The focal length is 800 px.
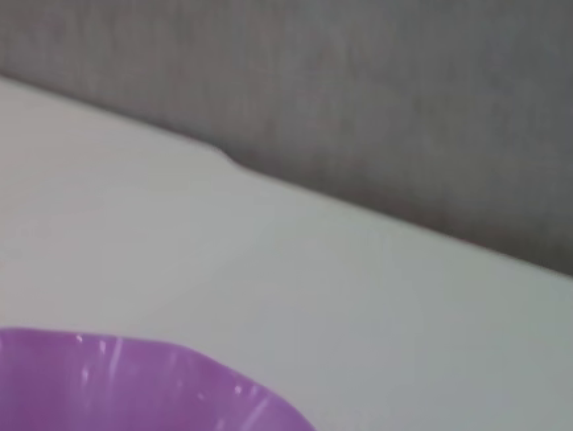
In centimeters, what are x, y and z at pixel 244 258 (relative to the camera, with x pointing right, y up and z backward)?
(-2.8, -2.9, -53.2)

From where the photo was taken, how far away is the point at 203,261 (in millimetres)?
523

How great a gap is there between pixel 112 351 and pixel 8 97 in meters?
0.529

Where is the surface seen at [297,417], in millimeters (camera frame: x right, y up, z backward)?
(4, -75, -298)

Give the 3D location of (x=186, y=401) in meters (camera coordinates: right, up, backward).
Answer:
(-0.039, -0.072, -0.315)

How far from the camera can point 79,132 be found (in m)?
0.719

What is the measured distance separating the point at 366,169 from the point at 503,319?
0.636 ft

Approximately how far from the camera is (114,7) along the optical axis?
72.3 centimetres

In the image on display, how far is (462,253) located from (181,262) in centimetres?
20.9

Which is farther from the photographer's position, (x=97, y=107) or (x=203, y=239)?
(x=97, y=107)

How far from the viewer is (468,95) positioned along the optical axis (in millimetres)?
584

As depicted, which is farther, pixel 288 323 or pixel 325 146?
pixel 325 146

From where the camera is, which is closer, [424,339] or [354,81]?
[424,339]

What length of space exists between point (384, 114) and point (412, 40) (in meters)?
0.062

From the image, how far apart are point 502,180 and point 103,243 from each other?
29.0 centimetres

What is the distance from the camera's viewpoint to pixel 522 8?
54.5cm

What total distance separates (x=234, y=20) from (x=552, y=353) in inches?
14.58

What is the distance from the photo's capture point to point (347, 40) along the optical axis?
618mm

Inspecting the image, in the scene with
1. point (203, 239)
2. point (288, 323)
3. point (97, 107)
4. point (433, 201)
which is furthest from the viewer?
point (97, 107)

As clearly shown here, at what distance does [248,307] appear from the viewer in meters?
0.474

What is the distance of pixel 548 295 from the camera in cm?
53.9

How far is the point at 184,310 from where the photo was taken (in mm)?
463

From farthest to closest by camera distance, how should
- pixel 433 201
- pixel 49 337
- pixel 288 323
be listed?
pixel 433 201, pixel 288 323, pixel 49 337
